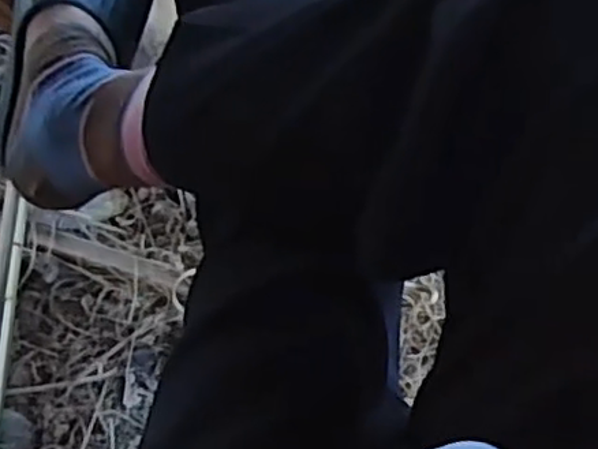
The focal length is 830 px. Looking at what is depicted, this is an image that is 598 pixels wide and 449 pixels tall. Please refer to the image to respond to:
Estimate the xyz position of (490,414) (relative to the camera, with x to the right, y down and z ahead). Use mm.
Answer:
(84, 84, 363)

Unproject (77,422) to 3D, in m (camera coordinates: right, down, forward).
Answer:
(-0.208, 0.186, 0.761)

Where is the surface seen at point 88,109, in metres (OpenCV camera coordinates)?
(-0.140, -0.074, 0.559)

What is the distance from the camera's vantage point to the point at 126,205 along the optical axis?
0.92 m

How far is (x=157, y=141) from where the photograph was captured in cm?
50.0

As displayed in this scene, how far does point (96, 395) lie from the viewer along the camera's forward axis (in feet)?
2.55

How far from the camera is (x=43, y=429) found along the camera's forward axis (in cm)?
75.9

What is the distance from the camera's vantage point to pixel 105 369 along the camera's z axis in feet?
2.60

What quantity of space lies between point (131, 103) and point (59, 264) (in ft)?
1.25

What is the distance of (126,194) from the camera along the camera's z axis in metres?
0.94

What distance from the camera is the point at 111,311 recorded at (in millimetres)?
826

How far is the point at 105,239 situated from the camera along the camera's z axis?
888 millimetres

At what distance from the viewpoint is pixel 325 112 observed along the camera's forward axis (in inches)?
15.96
